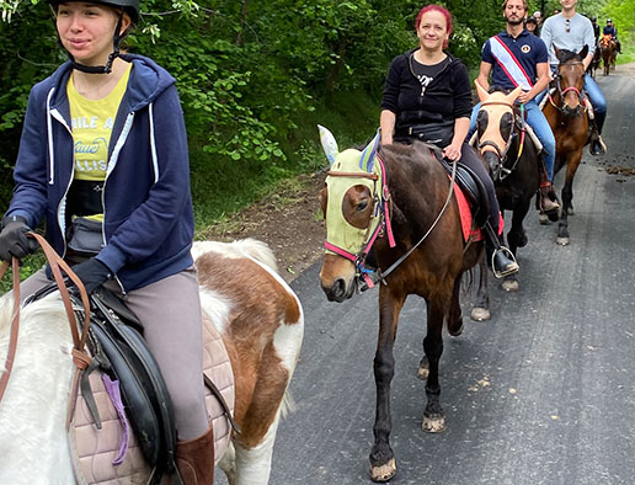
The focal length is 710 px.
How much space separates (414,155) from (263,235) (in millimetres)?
4211

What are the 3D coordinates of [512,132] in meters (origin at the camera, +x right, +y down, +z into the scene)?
(1.91, -1.07, 6.68)

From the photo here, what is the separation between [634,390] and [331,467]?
2.21m

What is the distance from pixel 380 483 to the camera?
13.8ft

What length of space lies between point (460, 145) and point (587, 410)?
2038 millimetres

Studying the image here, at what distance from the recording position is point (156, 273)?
8.72 ft

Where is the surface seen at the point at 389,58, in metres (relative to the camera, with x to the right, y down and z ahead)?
(1.51, -3.88, 14.55)

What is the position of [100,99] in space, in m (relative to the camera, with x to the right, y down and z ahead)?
(-0.73, -0.50, 2.52)

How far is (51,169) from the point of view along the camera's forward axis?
259 cm

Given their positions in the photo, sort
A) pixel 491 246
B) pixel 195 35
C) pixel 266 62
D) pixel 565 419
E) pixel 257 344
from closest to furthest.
pixel 257 344, pixel 565 419, pixel 491 246, pixel 195 35, pixel 266 62

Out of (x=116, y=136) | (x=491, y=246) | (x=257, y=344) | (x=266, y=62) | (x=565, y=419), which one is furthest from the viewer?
(x=266, y=62)

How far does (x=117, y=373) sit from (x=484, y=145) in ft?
15.2

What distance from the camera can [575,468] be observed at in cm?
414

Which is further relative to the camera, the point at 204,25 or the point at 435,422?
the point at 204,25

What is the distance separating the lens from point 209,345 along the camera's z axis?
2902mm

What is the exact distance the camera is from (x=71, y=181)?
2.62 metres

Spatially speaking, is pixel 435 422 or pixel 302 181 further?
pixel 302 181

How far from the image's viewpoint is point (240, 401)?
10.3 ft

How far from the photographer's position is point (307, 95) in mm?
10529

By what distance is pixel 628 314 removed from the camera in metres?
6.13

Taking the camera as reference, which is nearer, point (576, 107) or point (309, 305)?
point (309, 305)

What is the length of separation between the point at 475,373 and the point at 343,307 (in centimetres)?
168

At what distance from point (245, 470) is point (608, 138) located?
1399 cm
